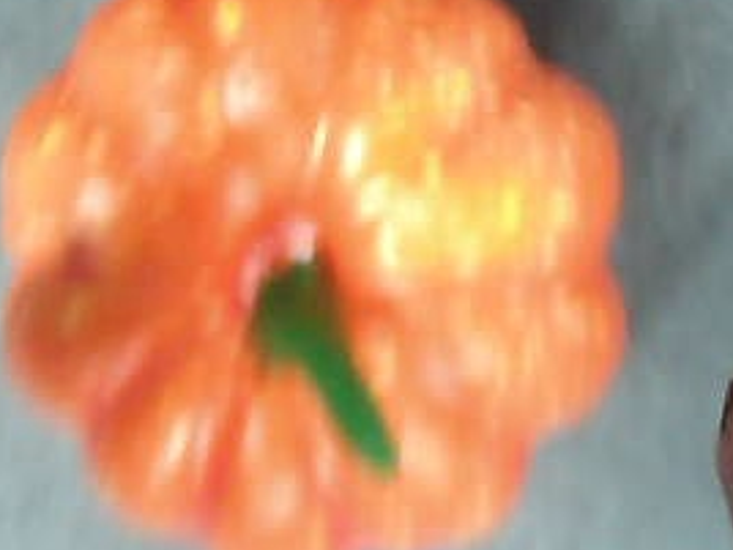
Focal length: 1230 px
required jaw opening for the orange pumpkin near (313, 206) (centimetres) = 7
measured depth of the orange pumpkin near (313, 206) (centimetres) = 14
